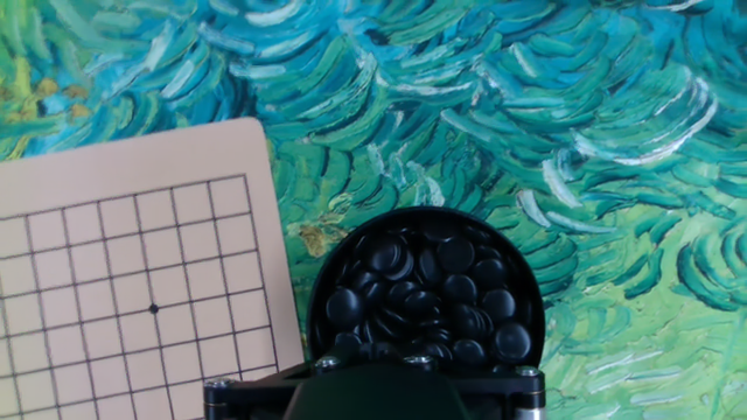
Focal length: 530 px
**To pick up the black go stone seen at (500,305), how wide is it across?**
1.7 centimeters

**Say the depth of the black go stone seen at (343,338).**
29.5 centimeters

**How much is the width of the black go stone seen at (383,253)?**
2.2 centimeters

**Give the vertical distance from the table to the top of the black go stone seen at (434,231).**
3.9 centimeters

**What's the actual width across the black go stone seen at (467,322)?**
2.0 centimeters

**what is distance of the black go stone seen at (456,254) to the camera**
29.7 centimeters

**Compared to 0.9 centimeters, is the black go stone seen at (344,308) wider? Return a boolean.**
true

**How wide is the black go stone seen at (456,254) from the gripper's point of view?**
2.0 centimeters

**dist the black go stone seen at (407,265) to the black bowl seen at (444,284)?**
2.3 centimeters

